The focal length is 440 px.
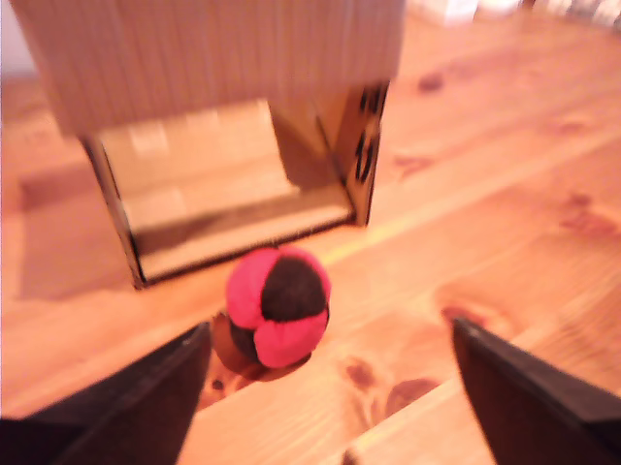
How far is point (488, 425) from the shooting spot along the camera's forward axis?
0.106 m

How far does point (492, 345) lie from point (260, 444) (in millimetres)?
125

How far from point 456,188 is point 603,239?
0.099 m

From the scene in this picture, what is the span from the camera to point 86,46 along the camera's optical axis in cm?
15.9

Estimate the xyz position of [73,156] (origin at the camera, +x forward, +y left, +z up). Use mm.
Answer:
(346, 188, 63)

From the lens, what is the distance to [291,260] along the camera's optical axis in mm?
199

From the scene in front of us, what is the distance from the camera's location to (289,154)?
302 millimetres

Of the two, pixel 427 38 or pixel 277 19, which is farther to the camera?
pixel 427 38

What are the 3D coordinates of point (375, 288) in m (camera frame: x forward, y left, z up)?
(0.255, -0.037, -0.030)

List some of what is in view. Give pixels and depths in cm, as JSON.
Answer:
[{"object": "cardboard dice tower", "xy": [212, 59], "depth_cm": 18.1}, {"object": "footbag", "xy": [277, 305], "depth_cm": 18.7}, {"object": "knotty pine table", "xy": [504, 203], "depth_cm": 31.3}]

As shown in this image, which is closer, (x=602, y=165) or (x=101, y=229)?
(x=101, y=229)

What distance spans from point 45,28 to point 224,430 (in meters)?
0.173

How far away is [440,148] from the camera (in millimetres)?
362

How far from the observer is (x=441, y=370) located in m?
0.218

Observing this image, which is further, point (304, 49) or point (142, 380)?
point (304, 49)

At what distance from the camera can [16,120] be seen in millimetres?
383

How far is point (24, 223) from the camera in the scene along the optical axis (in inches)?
11.39

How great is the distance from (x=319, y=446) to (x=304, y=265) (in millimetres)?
79
